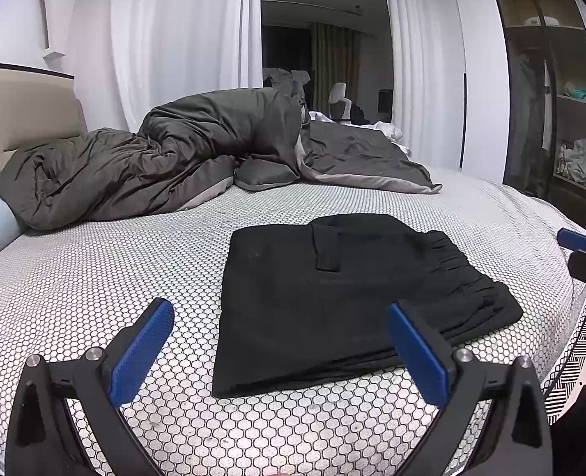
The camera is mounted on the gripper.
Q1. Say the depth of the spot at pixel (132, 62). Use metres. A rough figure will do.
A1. Estimated at 1.32 metres.

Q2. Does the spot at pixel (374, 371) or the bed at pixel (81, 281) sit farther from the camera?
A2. the bed at pixel (81, 281)

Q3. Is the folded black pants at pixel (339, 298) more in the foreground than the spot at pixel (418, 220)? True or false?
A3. true

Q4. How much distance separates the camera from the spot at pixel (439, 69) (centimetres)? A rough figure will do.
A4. Approximately 178 centimetres.

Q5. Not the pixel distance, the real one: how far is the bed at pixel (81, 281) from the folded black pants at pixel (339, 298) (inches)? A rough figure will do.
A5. They're about 15 inches apart.

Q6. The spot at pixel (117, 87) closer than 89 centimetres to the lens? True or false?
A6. false

